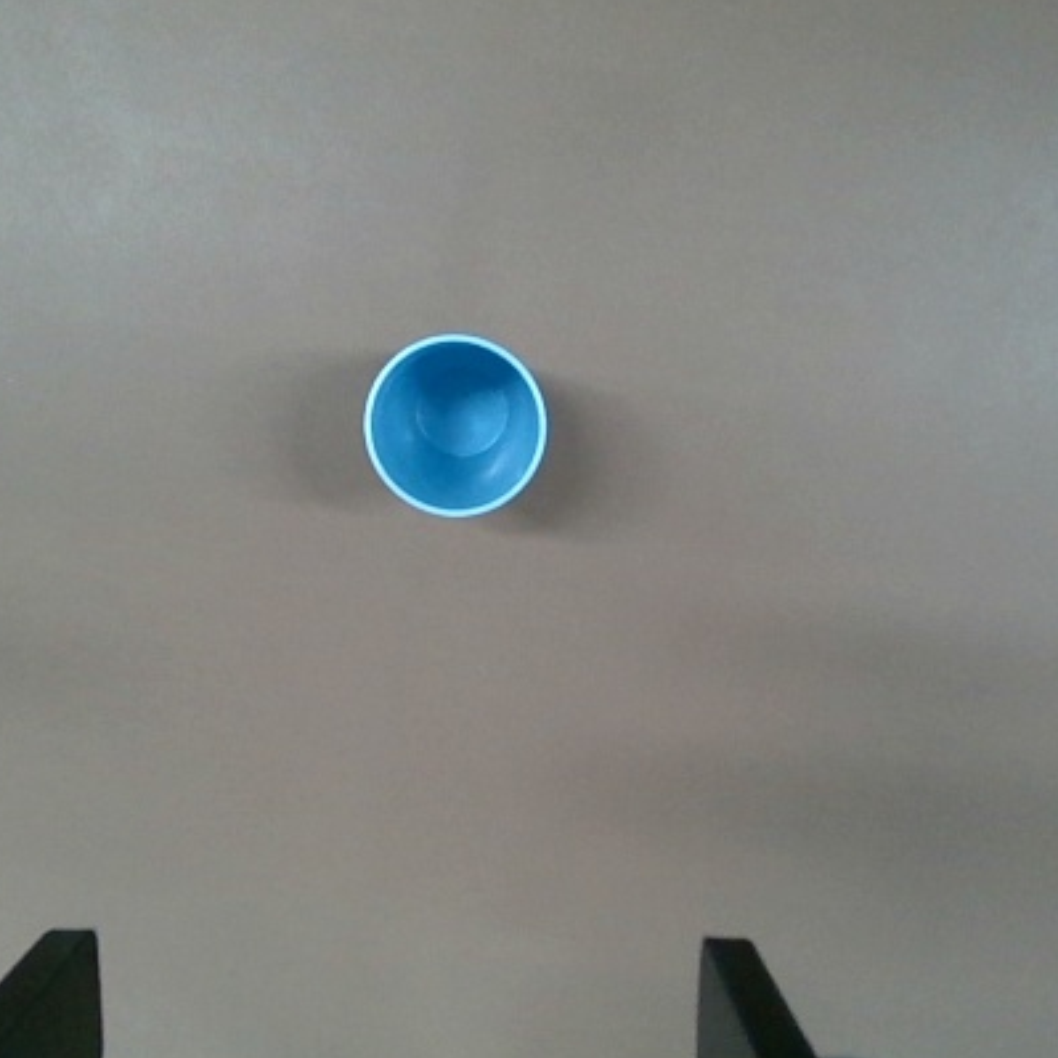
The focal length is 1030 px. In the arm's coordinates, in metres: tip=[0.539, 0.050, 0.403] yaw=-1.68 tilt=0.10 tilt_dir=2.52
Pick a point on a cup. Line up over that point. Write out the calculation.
Cup: at (454, 428)
Spot straight below the gripper: (485, 543)
Offset right in the image ≈ -0.016 m
Offset up in the image ≈ 0.063 m
Image right, in the arm's axes = (cos(yaw), sin(yaw)) = (cos(-1.68), sin(-1.68)) = (-0.109, -0.994)
Image up, in the arm's axes = (-sin(yaw), cos(yaw)) = (0.994, -0.109)
Move = offset right × image right + offset up × image up = -0.016 × (-0.109, -0.994) + 0.063 × (0.994, -0.109) = (0.064, 0.009) m
Target = tip + move = (0.539, 0.050) + (0.064, 0.009) = (0.603, 0.059) m
Length of the move = √(0.064² + 0.009²) = 0.065 m
Lined up before the move (within 0.02 m)? 0.065 ≥ 0.02, so no
